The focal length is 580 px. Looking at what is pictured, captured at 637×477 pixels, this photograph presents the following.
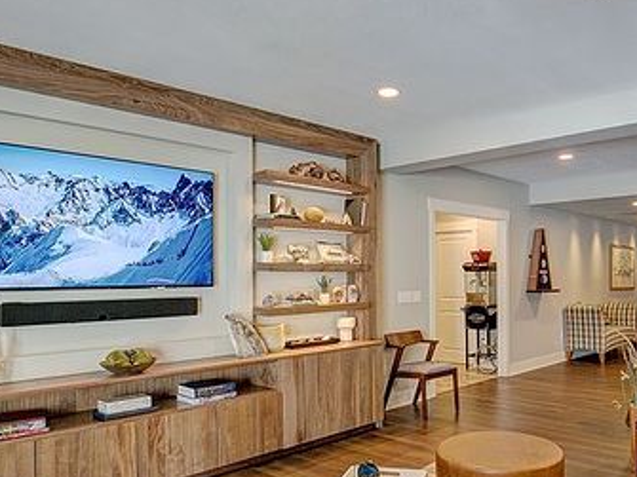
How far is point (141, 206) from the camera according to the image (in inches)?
158

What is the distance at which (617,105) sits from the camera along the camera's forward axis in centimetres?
367

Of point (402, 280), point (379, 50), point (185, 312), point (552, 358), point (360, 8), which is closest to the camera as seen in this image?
point (360, 8)

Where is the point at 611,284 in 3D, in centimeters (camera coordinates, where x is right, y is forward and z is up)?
(498, 912, -77)

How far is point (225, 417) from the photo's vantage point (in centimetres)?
376

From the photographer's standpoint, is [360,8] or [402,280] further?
[402,280]

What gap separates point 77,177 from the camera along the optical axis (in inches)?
148

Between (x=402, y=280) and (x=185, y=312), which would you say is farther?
(x=402, y=280)

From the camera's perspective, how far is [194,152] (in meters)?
4.33

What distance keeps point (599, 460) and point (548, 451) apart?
1272mm

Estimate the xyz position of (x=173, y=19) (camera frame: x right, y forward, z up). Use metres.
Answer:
(-0.65, 2.94, 1.02)

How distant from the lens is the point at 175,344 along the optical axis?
13.6 feet

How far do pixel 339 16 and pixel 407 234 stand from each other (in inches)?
123

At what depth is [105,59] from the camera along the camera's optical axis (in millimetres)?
3586

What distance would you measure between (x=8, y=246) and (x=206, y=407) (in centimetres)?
142

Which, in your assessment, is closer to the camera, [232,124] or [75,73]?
[75,73]

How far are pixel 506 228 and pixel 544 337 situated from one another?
1743 mm

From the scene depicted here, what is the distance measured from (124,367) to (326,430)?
157cm

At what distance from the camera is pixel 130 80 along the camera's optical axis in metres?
3.86

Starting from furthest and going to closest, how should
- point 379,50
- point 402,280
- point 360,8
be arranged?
point 402,280 → point 379,50 → point 360,8

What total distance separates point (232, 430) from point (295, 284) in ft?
4.69

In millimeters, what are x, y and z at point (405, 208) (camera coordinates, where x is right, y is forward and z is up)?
(882, 5633, 291)

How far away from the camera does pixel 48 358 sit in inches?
143
